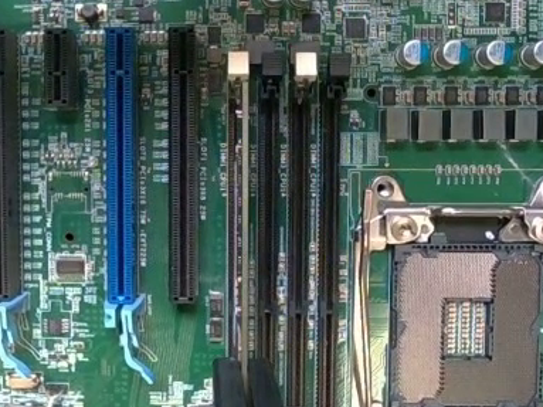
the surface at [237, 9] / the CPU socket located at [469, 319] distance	0.132 m
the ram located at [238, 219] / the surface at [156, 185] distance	0.030 m
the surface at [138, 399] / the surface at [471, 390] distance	0.115 m
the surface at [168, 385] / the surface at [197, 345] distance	0.018 m
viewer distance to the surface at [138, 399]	0.196 m
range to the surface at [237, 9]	0.185 m
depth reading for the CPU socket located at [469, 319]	0.202 m
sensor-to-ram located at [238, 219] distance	0.191 m
